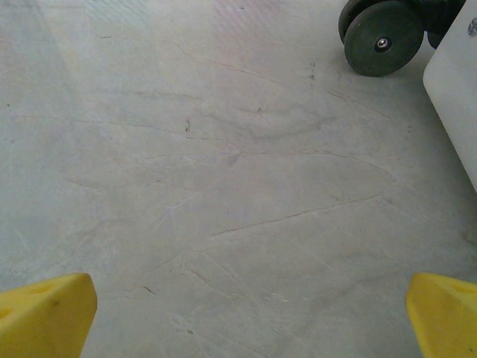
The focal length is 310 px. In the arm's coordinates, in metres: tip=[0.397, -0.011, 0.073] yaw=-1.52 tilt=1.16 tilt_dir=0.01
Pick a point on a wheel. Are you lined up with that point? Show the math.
Wheel: at (383, 38)
Going straight down, the gripper lands at: (240, 336)
Offset right in the image ≈ 0.104 m
Offset up in the image ≈ 0.195 m
Image right, in the arm's axes = (cos(yaw), sin(yaw)) = (cos(-1.52), sin(-1.52)) = (0.051, -0.999)
Image up, in the arm's axes = (-sin(yaw), cos(yaw)) = (0.999, 0.051)
Move = offset right × image right + offset up × image up = 0.104 × (0.051, -0.999) + 0.195 × (0.999, 0.051) = (0.200, -0.094) m
Target = tip + move = (0.397, -0.011) + (0.200, -0.094) = (0.597, -0.105) m
Distance to move = √(0.200² + (-0.094)²) = 0.221 m
Lined up (within 0.02 m)? 0.221 ≥ 0.02, so no
